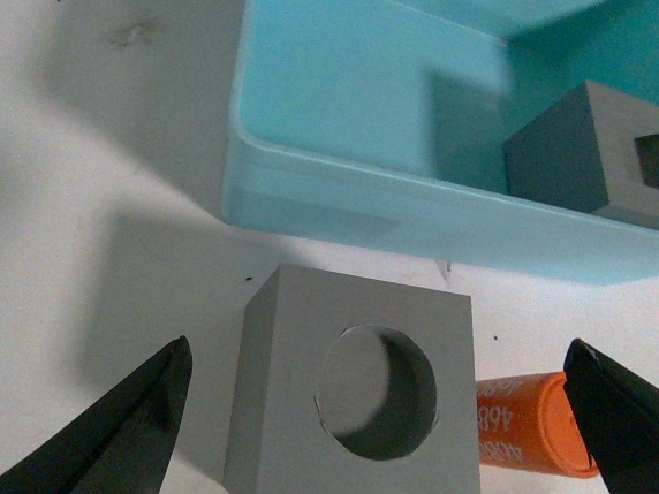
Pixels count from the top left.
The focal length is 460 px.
[request] Depth estimate for the round-recess cube at (357,409), please. Report lengths in cm. Return JSON.
[reply] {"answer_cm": 18.1}
[request] Which is closer to the camera if you compare the spot at pixel (0,357) and the spot at pixel (463,454)? Return JSON.
[reply] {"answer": "spot at pixel (463,454)"}
[request] Which is closer: the orange cylinder at (531,426), the spot at pixel (6,4)? Return JSON.
[reply] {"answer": "orange cylinder at (531,426)"}
[request] Please estimate how far the orange cylinder at (531,426) lies from the spot at pixel (0,357). Report lengths in cm. Return JSON.
[reply] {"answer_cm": 23.9}
[request] Which is nearer to us in this shot, the spot at pixel (66,40) or the spot at pixel (106,349)? Return JSON.
[reply] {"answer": "spot at pixel (106,349)"}
